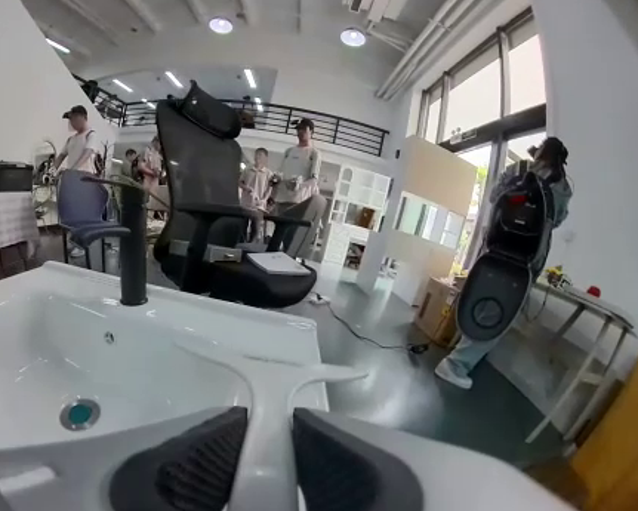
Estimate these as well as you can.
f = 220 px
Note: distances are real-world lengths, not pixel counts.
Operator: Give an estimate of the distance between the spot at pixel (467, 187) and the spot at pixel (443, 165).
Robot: 0.44 m.
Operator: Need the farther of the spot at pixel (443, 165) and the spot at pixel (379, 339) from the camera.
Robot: The spot at pixel (443, 165).
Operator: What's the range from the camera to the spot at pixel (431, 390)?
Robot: 1.11 m.
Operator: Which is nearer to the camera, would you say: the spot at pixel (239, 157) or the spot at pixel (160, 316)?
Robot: The spot at pixel (160, 316).
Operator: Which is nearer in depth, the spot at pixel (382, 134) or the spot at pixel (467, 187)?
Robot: The spot at pixel (467, 187).
